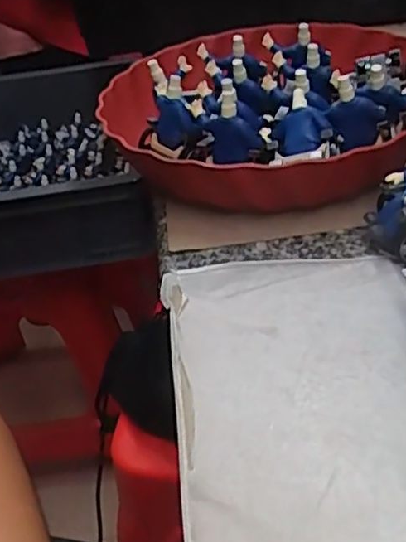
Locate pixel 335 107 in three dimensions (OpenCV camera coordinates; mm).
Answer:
(81, -99, 389)

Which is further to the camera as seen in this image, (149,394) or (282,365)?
(149,394)

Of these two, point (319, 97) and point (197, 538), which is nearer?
point (197, 538)

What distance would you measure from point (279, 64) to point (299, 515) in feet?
1.128

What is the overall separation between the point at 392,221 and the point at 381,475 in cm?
14.8

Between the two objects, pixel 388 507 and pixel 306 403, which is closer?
pixel 388 507

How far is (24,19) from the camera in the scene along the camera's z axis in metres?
1.157

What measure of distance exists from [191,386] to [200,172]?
0.135m

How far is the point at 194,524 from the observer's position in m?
0.244

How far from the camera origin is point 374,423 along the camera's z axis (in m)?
0.267

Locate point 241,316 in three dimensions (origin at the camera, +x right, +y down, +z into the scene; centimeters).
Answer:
(2.1, 2.5, 33.5)

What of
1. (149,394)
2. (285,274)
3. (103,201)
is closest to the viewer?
(285,274)

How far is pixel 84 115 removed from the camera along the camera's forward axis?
105.2cm

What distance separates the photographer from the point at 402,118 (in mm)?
423

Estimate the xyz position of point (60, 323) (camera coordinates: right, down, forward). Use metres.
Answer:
(-0.219, 0.081, 0.980)

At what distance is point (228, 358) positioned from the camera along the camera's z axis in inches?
12.35

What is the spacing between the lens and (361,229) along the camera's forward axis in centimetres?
37.2

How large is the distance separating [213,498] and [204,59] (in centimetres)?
35.6

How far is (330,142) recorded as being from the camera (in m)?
0.380

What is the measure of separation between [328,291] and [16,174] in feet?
2.305

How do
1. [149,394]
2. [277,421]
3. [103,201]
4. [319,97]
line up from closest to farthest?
[277,421] → [319,97] → [149,394] → [103,201]

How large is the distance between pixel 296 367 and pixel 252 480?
6.6 centimetres

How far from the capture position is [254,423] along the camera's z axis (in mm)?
276
